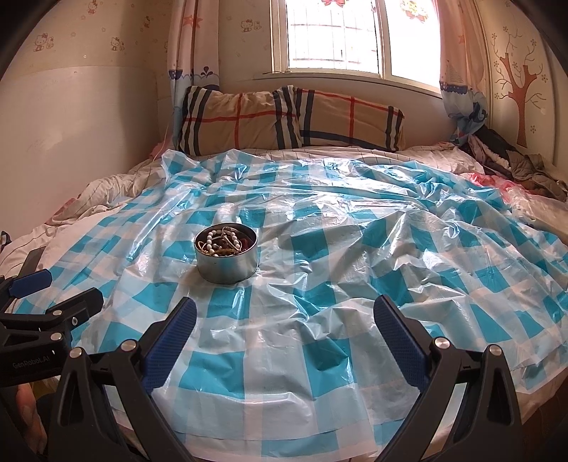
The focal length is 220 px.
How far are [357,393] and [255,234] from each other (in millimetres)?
260

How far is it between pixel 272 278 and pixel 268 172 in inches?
19.87

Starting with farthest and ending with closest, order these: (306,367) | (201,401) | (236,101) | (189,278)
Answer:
(236,101), (189,278), (306,367), (201,401)

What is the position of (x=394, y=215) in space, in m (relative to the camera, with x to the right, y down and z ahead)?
(0.196, -0.042, 0.355)

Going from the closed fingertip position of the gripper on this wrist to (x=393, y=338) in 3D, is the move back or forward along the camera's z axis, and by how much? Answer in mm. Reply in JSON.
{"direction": "back", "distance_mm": 45}

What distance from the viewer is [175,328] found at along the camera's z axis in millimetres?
87

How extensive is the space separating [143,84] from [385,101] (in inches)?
56.21

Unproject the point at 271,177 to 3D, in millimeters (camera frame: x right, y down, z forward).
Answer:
(-45, -202, 704)

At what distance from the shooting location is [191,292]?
0.896 feet

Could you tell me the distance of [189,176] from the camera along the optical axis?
74.0cm

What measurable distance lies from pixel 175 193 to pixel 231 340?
1.704ft

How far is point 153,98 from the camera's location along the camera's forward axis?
0.992 metres

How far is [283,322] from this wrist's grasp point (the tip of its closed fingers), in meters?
0.098

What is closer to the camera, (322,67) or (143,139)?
(143,139)

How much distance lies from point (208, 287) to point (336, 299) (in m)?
0.172

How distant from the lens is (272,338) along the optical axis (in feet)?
0.652

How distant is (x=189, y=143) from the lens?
3.159 feet

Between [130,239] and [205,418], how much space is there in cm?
39.7

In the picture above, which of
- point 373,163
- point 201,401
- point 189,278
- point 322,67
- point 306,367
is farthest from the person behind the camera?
point 322,67

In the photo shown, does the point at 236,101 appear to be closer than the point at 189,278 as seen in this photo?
No

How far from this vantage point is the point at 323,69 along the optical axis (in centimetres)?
104.5

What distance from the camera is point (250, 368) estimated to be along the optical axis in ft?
0.548

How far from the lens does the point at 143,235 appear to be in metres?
0.394

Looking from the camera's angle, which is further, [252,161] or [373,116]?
[373,116]

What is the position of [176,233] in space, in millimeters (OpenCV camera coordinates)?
(-212, -10, 390)

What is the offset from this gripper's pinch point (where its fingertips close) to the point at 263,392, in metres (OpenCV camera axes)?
(-0.019, 0.089, 0.016)

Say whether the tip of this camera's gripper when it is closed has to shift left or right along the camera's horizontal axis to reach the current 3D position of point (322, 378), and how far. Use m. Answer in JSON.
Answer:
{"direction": "right", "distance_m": 0.032}
